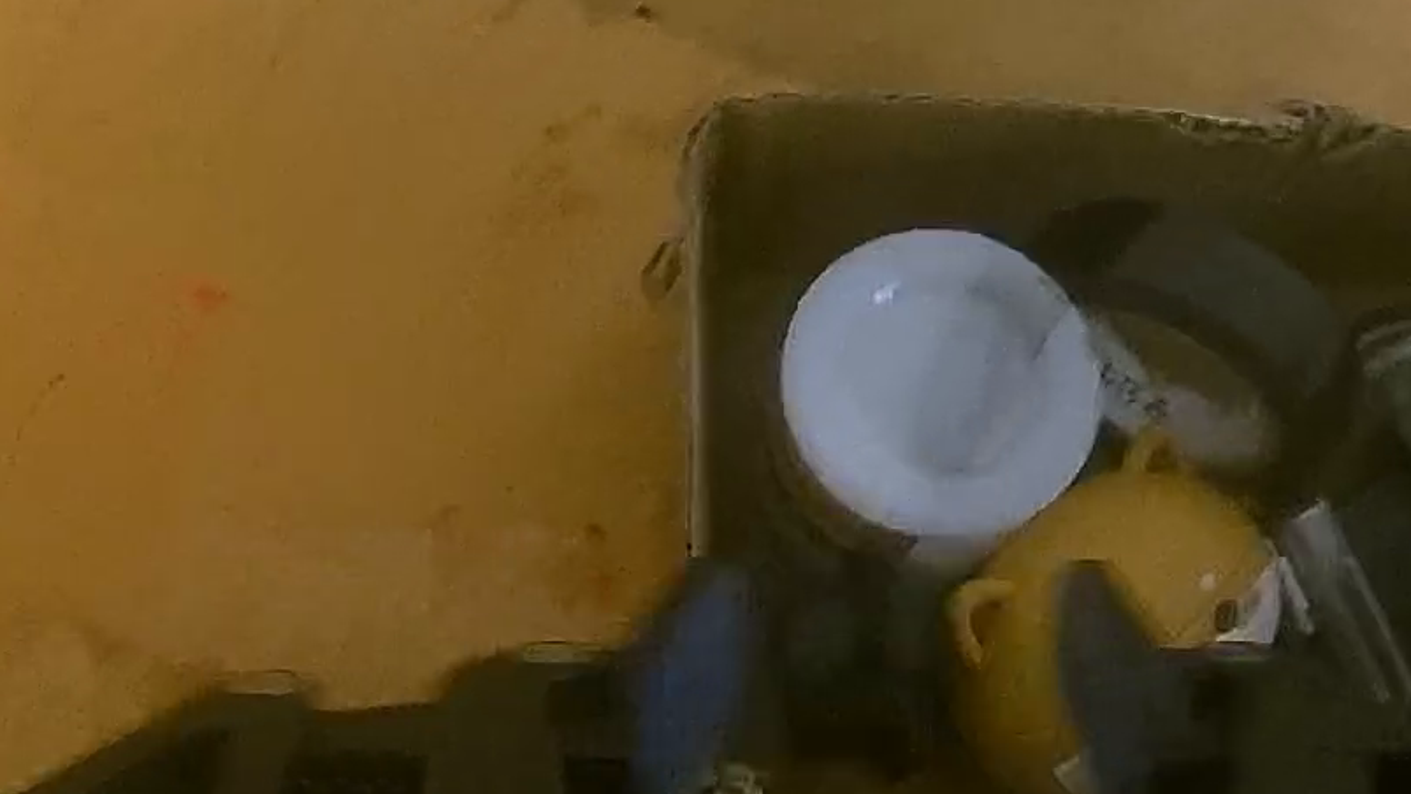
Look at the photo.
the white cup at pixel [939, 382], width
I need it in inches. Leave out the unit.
2.1

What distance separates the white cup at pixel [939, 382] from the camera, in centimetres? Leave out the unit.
21.4

